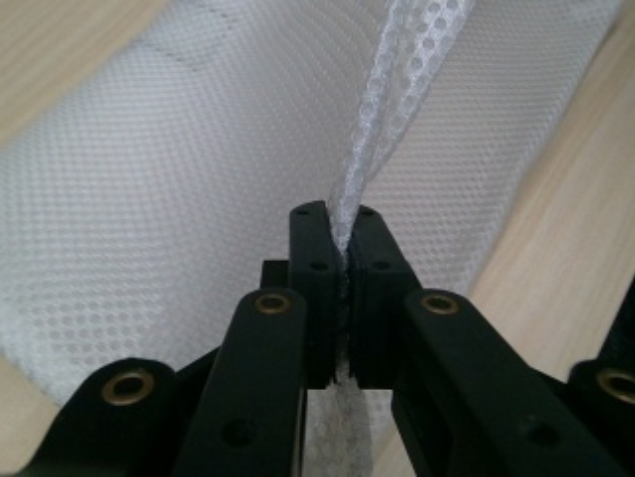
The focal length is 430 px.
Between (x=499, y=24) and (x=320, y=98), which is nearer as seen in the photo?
(x=320, y=98)

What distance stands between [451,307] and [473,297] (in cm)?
11.3

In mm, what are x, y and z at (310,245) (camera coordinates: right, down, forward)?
(-2, 2, 94)

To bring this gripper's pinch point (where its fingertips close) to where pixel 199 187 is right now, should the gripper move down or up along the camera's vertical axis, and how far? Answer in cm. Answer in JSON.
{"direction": "up", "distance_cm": 2.4}

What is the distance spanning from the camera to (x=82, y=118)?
0.184m

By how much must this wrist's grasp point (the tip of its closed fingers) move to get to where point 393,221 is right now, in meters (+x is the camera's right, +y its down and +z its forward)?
(0.027, -0.009, 0.076)

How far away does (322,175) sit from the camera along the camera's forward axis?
0.186 m

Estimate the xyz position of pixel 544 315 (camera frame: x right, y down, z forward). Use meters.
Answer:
(0.094, 0.032, 0.180)

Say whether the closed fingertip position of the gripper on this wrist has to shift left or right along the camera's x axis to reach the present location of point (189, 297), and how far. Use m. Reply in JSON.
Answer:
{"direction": "left", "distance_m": 0.054}

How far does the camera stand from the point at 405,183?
0.643 feet

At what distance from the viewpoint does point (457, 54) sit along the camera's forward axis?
0.728ft

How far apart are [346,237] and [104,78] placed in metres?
0.159

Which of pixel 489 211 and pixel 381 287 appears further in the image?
pixel 489 211

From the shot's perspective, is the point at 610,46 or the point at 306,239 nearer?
the point at 306,239

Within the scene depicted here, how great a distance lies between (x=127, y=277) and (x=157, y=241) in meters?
0.018

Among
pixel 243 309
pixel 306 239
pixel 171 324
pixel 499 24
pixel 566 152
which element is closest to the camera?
pixel 243 309

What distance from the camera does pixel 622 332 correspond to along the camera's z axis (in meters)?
0.203

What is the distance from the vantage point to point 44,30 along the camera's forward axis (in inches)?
8.56

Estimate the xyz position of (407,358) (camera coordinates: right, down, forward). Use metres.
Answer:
(0.016, 0.021, 0.076)

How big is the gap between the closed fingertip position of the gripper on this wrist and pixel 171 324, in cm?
7.8

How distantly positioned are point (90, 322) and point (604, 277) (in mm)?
205

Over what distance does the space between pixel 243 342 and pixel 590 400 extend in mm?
49

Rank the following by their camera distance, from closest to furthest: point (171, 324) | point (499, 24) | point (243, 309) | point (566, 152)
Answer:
point (243, 309), point (171, 324), point (566, 152), point (499, 24)

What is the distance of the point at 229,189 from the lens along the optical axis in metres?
0.186

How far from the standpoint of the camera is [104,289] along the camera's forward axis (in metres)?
0.155

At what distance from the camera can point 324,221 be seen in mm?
107

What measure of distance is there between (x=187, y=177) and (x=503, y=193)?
0.461 ft
